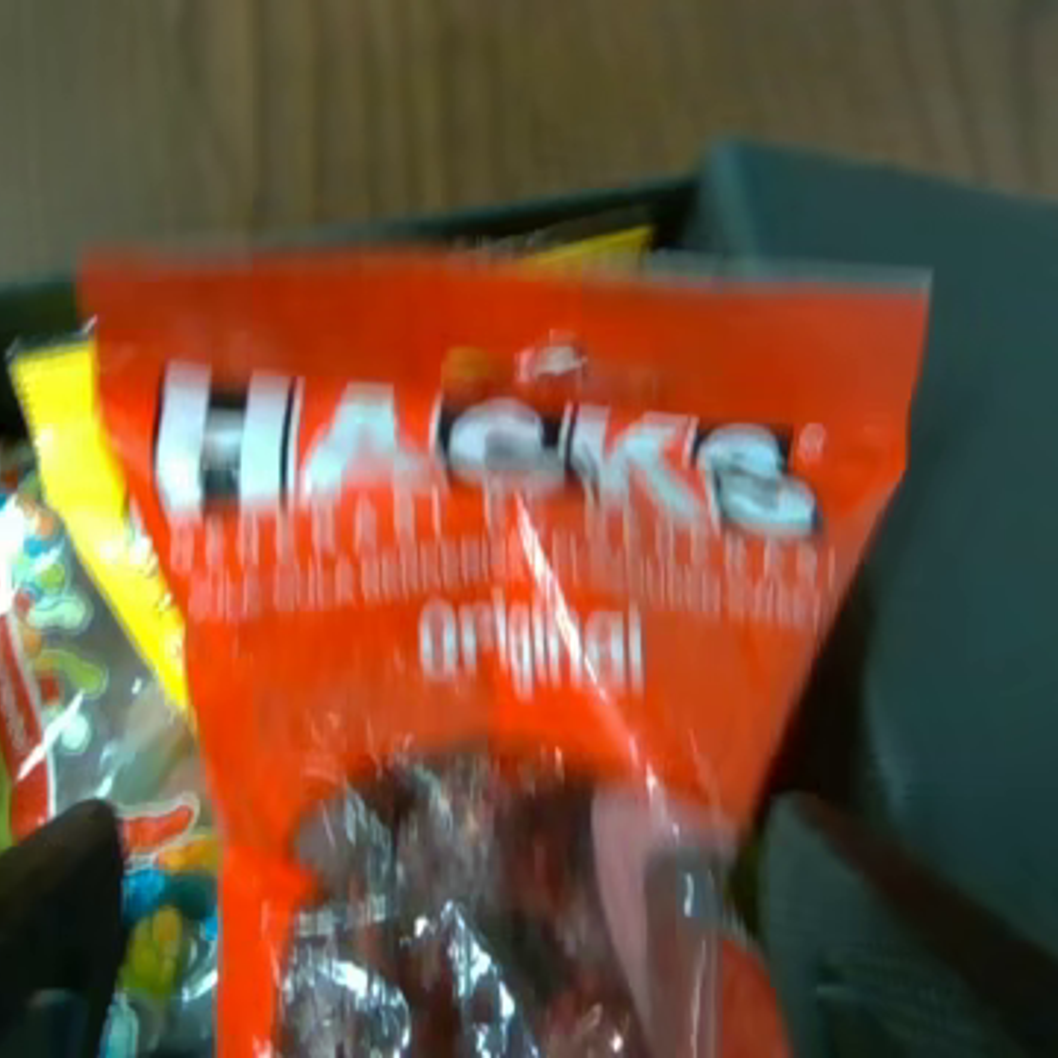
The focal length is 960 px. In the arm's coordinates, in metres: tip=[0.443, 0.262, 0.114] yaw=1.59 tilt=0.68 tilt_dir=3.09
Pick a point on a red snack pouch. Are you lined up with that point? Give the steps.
Red snack pouch: at (509, 486)
Where the gripper would land, going straight down: (400, 815)
Offset right in the image ~ 0.010 m
Offset up in the image ~ 0.043 m
Image right, in the arm's axes = (cos(yaw), sin(yaw)) = (cos(1.59), sin(1.59)) = (-0.019, 1.000)
Image up, in the arm's axes = (-sin(yaw), cos(yaw)) = (-1.000, -0.019)
Move = offset right * image right + offset up * image up = 0.010 * (-0.019, 1.000) + 0.043 * (-1.000, -0.019) = (-0.043, 0.009) m
New position = tip + move = (0.443, 0.262) + (-0.043, 0.009) = (0.400, 0.271) m
Distance to move = sqrt((-0.043)**2 + 0.009**2) = 0.044 m
Lined up (within 0.02 m)? 0.044 >= 0.02, so no
